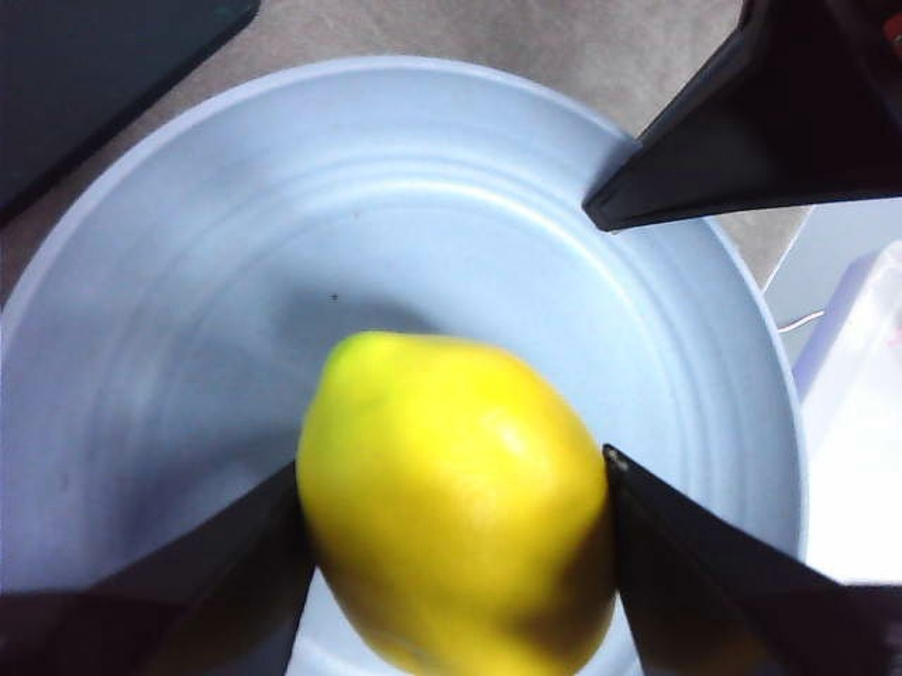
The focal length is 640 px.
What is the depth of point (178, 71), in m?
0.276
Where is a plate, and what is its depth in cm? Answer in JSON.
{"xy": [399, 193], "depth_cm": 21.2}
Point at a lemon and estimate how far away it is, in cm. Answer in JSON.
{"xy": [453, 482], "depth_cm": 10.0}
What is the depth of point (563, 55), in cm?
33.1
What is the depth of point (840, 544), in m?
0.301
